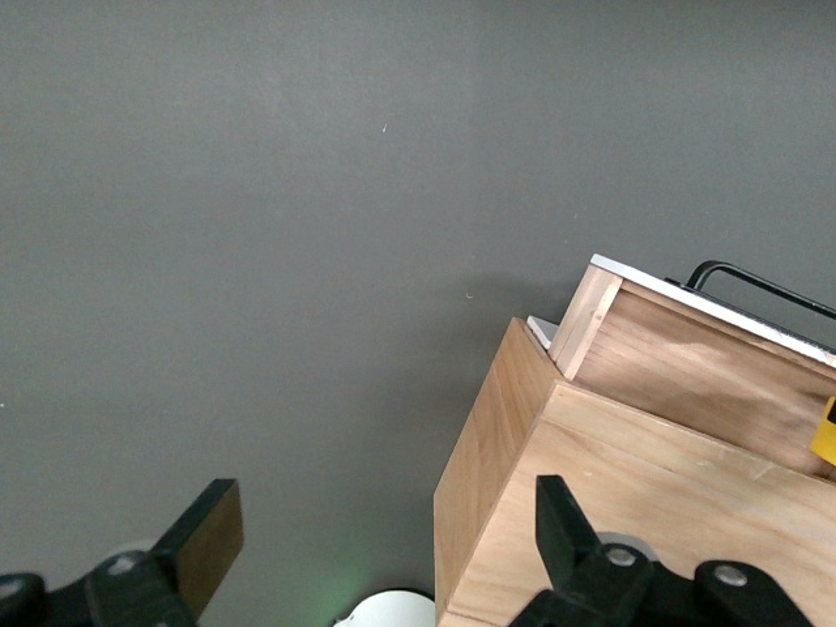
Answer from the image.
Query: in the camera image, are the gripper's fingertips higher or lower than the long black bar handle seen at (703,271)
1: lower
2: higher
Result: 1
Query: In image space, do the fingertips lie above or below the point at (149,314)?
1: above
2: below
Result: 2
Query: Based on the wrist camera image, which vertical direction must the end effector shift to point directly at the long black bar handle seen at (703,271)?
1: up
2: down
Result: 1
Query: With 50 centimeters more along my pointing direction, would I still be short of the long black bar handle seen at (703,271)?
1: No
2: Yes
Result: 1
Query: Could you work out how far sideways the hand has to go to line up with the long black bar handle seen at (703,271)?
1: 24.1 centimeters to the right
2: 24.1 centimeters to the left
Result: 1
